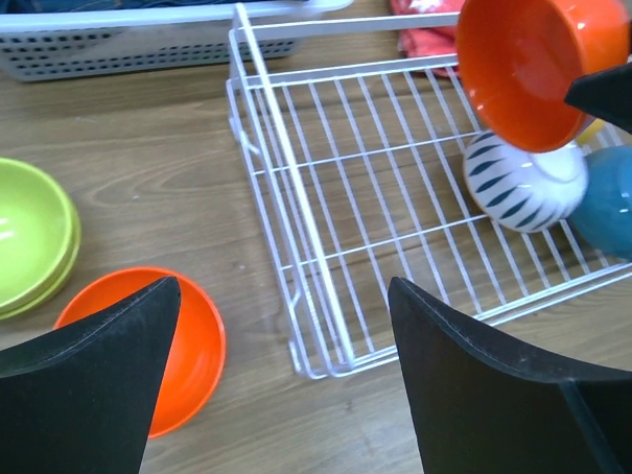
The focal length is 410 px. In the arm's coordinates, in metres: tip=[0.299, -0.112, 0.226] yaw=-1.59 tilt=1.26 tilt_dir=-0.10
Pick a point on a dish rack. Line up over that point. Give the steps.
Dish rack: at (352, 147)
Where the gripper would land: (237, 349)
Offset right in the picture ≈ 0.109 m
Offset up in the picture ≈ 0.205 m
Picture right, in the arm's axes = (cos(yaw), sin(yaw)) = (cos(-1.59), sin(-1.59)) = (-0.019, -1.000)
Picture up, in the arm's axes = (-sin(yaw), cos(yaw)) = (1.000, -0.019)
Move = offset right × picture right + offset up × picture up = 0.109 × (-0.019, -1.000) + 0.205 × (1.000, -0.019) = (0.203, -0.113) m
Target = tip + move = (0.299, -0.112) + (0.203, -0.113) = (0.502, -0.225) m
Distance to move = √(0.203² + (-0.113)²) = 0.232 m
Lined up to begin with (within 0.02 m)? 0.232 ≥ 0.02, so no
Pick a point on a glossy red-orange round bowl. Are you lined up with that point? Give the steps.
Glossy red-orange round bowl: at (196, 356)
Where the gripper would land: (237, 349)
Offset right in the picture ≈ -0.032 m
Offset up in the picture ≈ -0.010 m
Picture right, in the arm's axes = (cos(yaw), sin(yaw)) = (cos(-1.59), sin(-1.59)) = (-0.019, -1.000)
Picture up, in the arm's axes = (-sin(yaw), cos(yaw)) = (1.000, -0.019)
Move = offset right × picture right + offset up × picture up = -0.032 × (-0.019, -1.000) + (-0.010) × (1.000, -0.019) = (-0.009, 0.032) m
Target = tip + move = (0.299, -0.112) + (-0.009, 0.032) = (0.290, -0.080) m
Distance to move = √((-0.009)² + 0.032²) = 0.033 m
Lined up (within 0.02 m)? 0.033 ≥ 0.02, so no
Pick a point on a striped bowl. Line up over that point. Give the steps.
Striped bowl: at (525, 191)
Where the gripper would land: (237, 349)
Offset right in the picture ≈ 0.231 m
Offset up in the picture ≈ 0.123 m
Picture right, in the arm's axes = (cos(yaw), sin(yaw)) = (cos(-1.59), sin(-1.59)) = (-0.019, -1.000)
Picture up, in the arm's axes = (-sin(yaw), cos(yaw)) = (1.000, -0.019)
Move = offset right × picture right + offset up × picture up = 0.231 × (-0.019, -1.000) + 0.123 × (1.000, -0.019) = (0.119, -0.233) m
Target = tip + move = (0.299, -0.112) + (0.119, -0.233) = (0.418, -0.345) m
Distance to move = √(0.119² + (-0.233)²) = 0.262 m
Lined up to begin with (within 0.02 m)? 0.262 ≥ 0.02, so no
